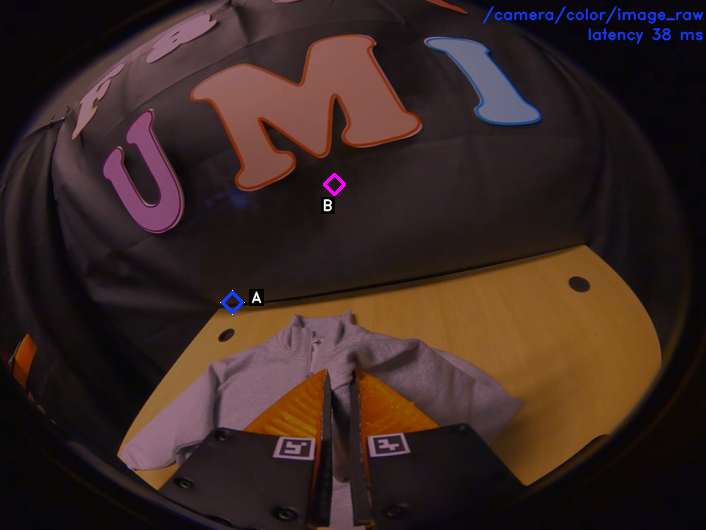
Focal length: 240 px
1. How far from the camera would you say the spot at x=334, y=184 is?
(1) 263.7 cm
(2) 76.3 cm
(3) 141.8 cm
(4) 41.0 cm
4
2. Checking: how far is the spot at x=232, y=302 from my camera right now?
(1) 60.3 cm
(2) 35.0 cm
1
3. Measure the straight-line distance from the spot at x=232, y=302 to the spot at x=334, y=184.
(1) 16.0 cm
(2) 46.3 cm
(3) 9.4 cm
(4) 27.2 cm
2
